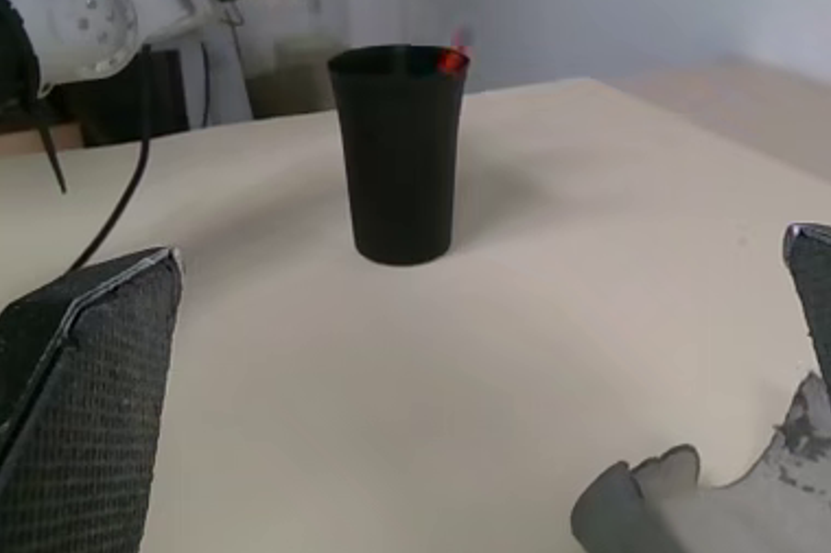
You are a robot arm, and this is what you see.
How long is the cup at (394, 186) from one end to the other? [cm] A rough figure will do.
13
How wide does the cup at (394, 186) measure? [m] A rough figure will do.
0.06
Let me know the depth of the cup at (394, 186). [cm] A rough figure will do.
49
